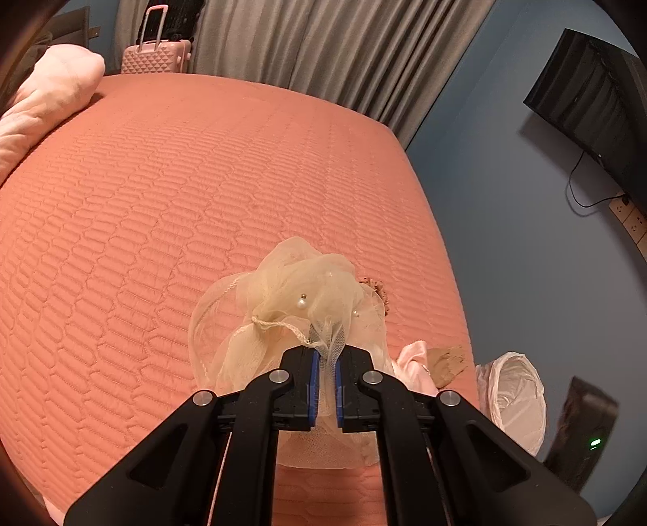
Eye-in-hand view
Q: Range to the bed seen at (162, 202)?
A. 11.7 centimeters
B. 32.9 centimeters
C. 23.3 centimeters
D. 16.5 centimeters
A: B
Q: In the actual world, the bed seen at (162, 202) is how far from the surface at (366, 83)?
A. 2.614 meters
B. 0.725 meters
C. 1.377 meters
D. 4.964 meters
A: C
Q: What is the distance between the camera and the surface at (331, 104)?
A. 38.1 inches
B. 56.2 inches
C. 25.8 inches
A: A
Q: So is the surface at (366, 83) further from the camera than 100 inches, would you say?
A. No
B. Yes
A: A
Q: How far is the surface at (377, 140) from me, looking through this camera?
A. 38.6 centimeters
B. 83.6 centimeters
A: B
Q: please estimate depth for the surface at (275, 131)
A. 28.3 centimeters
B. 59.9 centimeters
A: B
